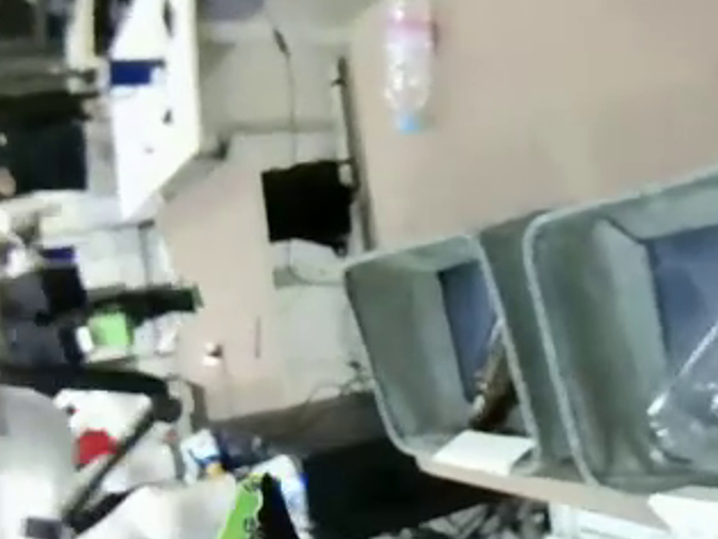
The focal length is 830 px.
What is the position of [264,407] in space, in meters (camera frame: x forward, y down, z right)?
(2.228, 0.370, -0.261)

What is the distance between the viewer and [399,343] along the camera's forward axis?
0.921 m

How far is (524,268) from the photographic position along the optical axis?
61.8cm

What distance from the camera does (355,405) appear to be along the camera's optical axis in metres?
2.221

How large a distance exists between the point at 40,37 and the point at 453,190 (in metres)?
5.355

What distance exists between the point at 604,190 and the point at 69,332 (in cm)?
45.1

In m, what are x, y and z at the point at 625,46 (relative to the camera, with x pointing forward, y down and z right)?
(0.632, -0.182, 0.211)

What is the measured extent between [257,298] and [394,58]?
1.137 meters

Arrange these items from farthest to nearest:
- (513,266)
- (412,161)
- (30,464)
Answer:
(412,161)
(30,464)
(513,266)

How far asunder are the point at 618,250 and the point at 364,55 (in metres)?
0.528

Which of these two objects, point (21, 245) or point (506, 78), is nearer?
point (21, 245)

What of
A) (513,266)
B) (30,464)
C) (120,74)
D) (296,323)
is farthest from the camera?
(120,74)

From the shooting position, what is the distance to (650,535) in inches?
34.32

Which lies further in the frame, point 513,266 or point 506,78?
point 506,78

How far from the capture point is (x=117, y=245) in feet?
18.344

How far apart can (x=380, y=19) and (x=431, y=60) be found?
3.03 inches

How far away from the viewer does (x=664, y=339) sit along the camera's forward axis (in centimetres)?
62.4

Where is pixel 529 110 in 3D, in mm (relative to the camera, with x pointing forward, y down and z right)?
(758, -149, 157)

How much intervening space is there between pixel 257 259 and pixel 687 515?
1.488 meters

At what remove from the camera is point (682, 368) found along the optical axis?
23.92 inches

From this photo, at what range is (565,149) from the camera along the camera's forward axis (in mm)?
720

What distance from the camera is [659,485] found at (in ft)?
1.882

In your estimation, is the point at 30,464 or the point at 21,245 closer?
the point at 21,245
